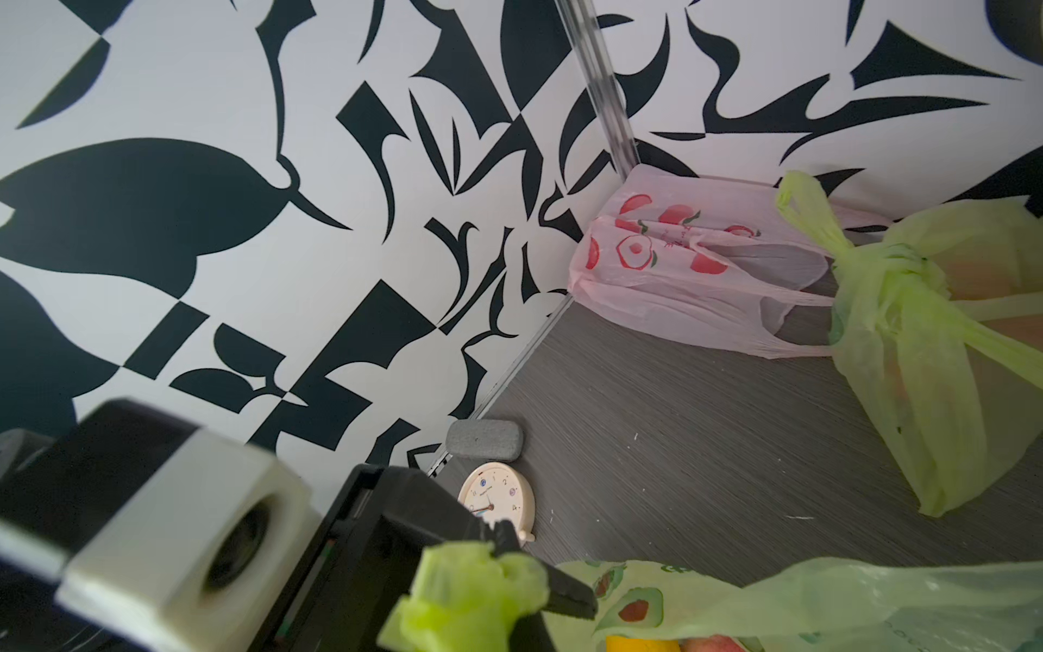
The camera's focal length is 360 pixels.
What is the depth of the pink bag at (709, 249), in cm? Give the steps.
True size ~ 24.4 cm
Endpoints: (693, 344), (722, 180)
Size in the image = sqrt((722 - 693)**2 + (344 - 180)**2) = 167 px
Distance from the camera = focal length * true size / size in the image = 360 * 24.4 / 167 = 52.6 cm
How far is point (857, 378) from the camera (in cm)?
34.0
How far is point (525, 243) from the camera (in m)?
0.667
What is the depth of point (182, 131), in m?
0.365
